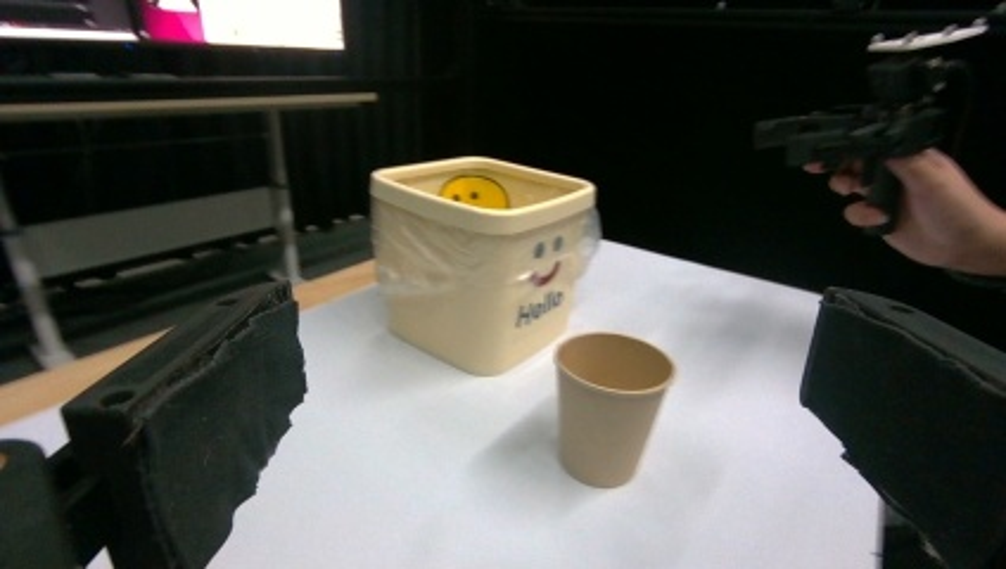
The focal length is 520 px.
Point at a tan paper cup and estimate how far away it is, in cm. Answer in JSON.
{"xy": [610, 404], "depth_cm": 29.8}
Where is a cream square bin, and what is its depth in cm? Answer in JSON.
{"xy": [480, 261], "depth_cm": 39.6}
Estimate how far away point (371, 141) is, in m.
2.79
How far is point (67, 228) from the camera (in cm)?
161.7
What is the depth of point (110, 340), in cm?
165.2
